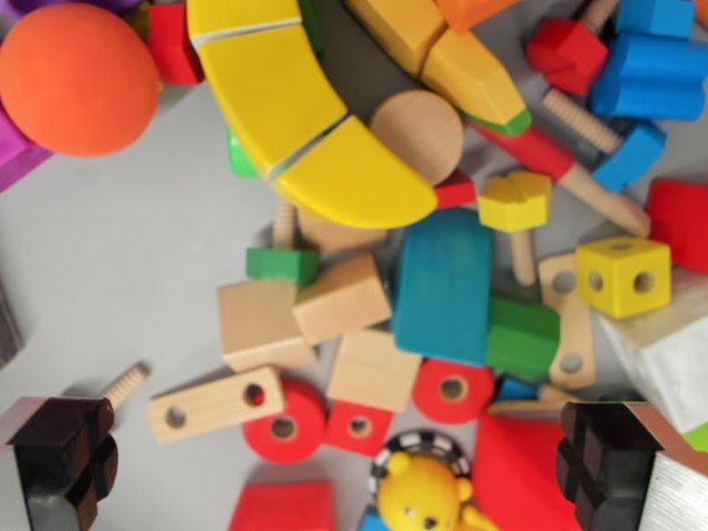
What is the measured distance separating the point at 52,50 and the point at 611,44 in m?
0.236

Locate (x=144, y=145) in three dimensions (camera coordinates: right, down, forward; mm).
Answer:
(-111, -62, 287)

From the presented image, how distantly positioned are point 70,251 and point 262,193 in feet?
0.354

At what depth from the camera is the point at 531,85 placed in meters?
0.282

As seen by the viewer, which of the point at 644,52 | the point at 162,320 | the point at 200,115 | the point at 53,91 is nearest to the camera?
the point at 53,91

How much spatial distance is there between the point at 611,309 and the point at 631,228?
45 mm

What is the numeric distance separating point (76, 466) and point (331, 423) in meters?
0.241

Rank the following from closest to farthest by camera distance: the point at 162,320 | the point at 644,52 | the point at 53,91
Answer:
1. the point at 53,91
2. the point at 644,52
3. the point at 162,320

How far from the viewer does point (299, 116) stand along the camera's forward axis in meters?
0.214

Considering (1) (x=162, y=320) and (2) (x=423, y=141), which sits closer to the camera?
(2) (x=423, y=141)

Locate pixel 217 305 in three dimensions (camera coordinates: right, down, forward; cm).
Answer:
(-8.1, 2.2, 31.3)

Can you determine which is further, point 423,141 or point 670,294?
point 670,294

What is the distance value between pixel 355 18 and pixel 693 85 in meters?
0.156

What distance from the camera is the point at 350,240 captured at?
293 millimetres

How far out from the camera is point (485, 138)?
0.953 ft

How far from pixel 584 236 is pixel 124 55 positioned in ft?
0.790

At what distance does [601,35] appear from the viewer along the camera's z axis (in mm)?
273

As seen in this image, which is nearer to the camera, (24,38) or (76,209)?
(24,38)

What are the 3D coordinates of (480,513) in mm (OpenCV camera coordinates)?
(71, 147, 336)

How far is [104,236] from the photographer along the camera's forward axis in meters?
0.300

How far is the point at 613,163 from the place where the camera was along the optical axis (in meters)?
0.268

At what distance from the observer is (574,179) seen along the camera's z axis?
0.283 m

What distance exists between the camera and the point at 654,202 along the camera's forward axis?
11.66 inches
